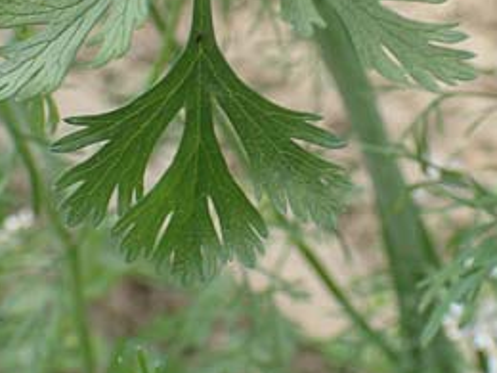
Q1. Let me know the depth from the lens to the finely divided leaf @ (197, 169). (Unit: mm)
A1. Roughly 209 millimetres

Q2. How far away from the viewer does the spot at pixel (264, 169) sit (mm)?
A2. Roughly 206 millimetres

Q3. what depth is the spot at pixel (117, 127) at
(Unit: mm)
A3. Roughly 206 millimetres

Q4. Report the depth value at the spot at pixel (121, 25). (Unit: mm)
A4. Roughly 199 millimetres

